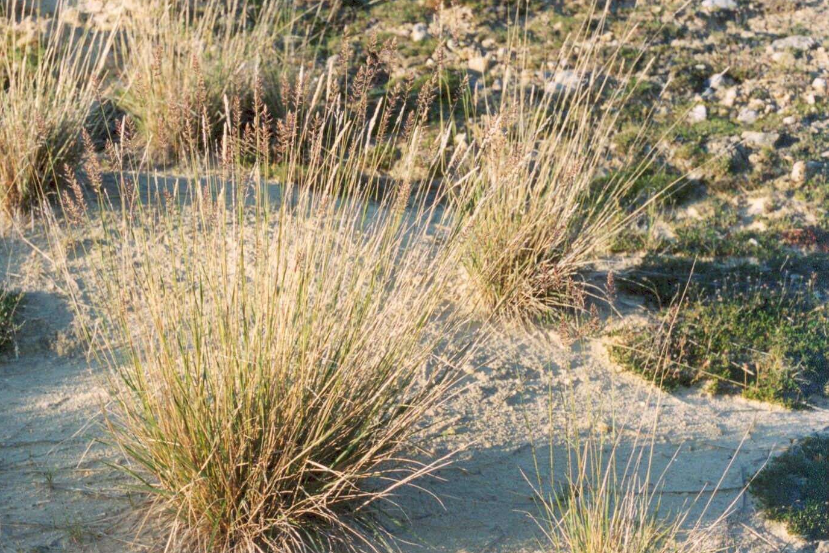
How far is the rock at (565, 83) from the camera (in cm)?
796.1
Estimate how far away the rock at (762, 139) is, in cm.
739.5
